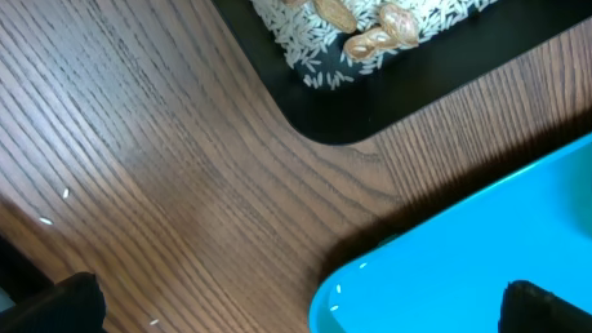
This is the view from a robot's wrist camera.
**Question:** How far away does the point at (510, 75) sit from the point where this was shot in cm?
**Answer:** roughly 20.5 centimetres

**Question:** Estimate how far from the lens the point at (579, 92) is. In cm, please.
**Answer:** roughly 21.3 centimetres

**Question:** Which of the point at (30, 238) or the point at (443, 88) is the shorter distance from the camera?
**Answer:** the point at (443, 88)

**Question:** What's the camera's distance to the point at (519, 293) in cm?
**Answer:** roughly 8.9 centimetres

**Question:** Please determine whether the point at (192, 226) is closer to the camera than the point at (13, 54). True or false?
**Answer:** false

